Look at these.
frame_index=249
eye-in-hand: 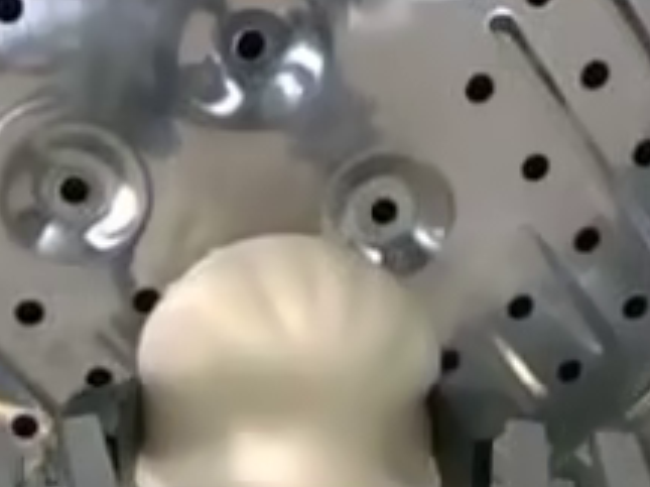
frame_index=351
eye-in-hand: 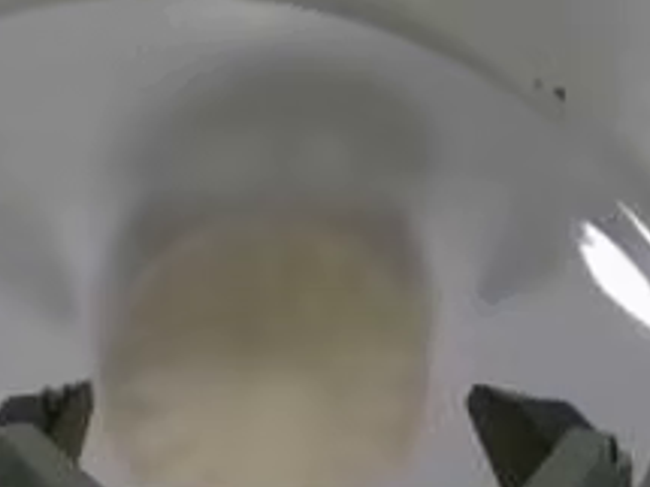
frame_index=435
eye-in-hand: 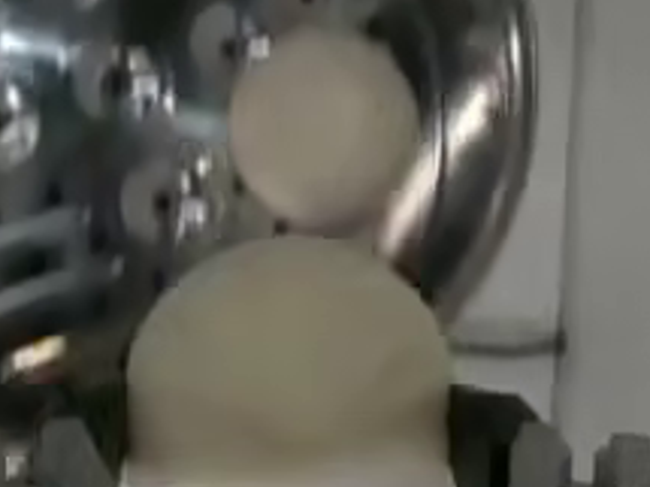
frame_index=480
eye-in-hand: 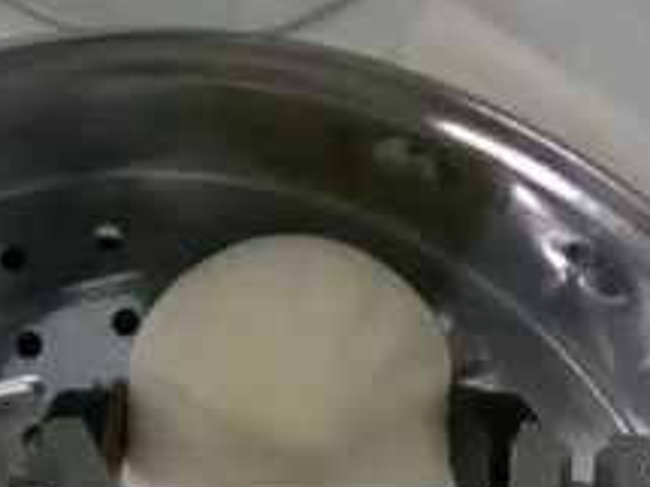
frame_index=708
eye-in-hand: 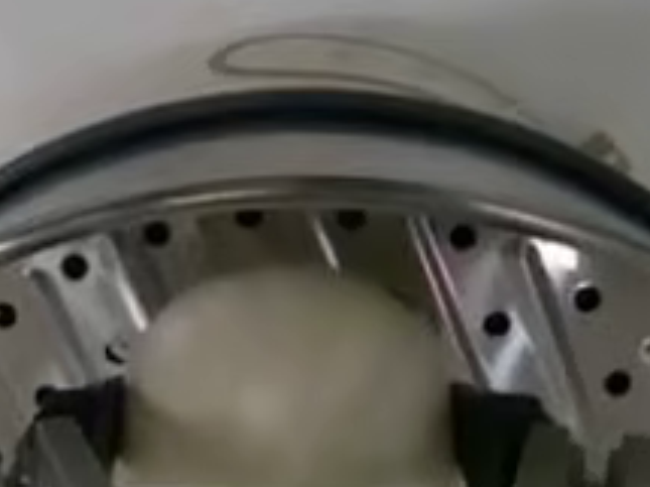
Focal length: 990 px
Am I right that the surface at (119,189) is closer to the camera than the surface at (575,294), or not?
yes
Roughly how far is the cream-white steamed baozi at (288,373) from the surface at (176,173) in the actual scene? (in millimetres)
49 mm
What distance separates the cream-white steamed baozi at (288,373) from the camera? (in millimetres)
216 mm
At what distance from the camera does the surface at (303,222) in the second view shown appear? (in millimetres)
266 mm
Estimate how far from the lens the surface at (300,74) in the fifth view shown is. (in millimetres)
377 mm
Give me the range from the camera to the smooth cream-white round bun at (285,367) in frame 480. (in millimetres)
225 mm
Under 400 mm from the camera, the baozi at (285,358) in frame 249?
yes
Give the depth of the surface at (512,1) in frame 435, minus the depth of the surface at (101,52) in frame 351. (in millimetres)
110 mm
